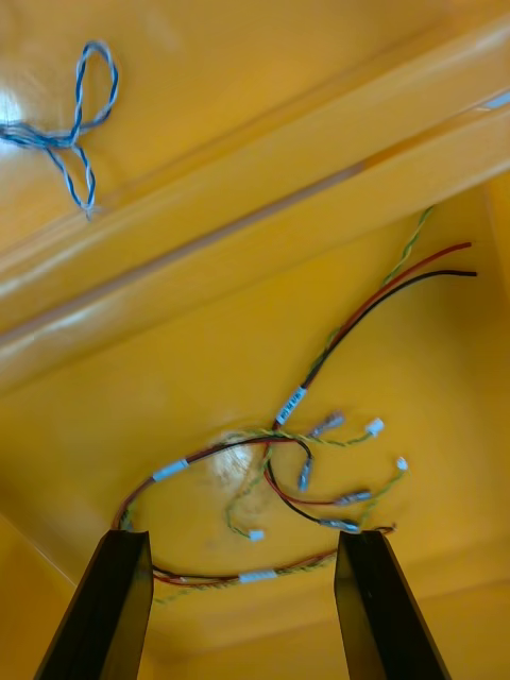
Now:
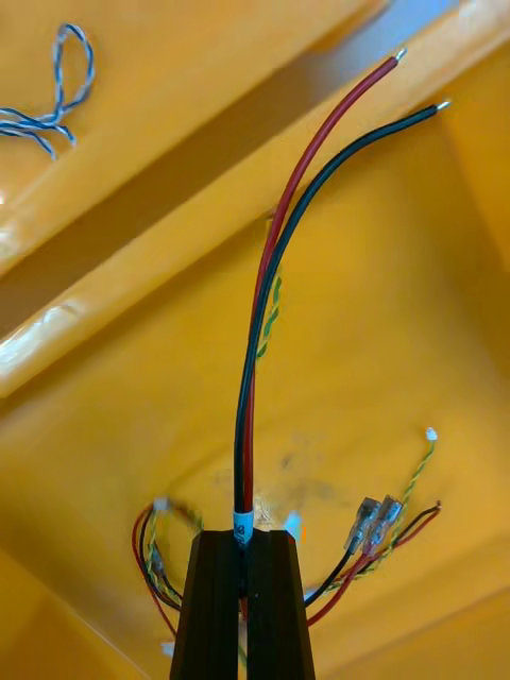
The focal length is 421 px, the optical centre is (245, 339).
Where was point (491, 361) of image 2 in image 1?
[467, 413]
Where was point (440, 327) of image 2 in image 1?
[426, 378]
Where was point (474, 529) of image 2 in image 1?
[422, 543]
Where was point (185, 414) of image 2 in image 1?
[175, 423]
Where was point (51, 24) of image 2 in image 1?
[74, 38]
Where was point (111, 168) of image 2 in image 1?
[125, 193]
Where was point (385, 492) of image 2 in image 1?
[348, 506]
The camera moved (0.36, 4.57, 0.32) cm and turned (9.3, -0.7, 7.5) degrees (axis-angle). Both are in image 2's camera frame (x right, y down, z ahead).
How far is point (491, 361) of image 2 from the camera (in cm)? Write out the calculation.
Match in image 1: (467, 413)
Lens distortion: small
With the camera's turn undone = (467, 413) rotated by (-9.3, 0.7, -7.5) degrees = (495, 455)
Disparity in y = 455 − 361 = 94 px
Pixels from centre = 455 − 339 = 116 px
Depth = (focal length × move down − pixels from centre × move ahead) ÷ disparity = (421 × 4.57 − 116 × 0.32) ÷ 94 = (1923.97 − 37.12) ÷ 94 = 1886.85 ÷ 94 = 20.1 cm
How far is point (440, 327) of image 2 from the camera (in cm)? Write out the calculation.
Match in image 1: (426, 378)
Lens distortion: small
With the camera's turn undone = (426, 378) rotated by (-9.3, 0.7, -7.5) degrees = (445, 423)
Disparity in y = 423 − 327 = 96 px
Pixels from centre = 423 − 339 = 84 px
Depth = (focal length × move down − pixels from centre × move ahead) ÷ disparity = (421 × 4.57 − 84 × 0.32) ÷ 96 = (1923.97 − 26.88) ÷ 96 = 1897.09 ÷ 96 = 19.8 cm
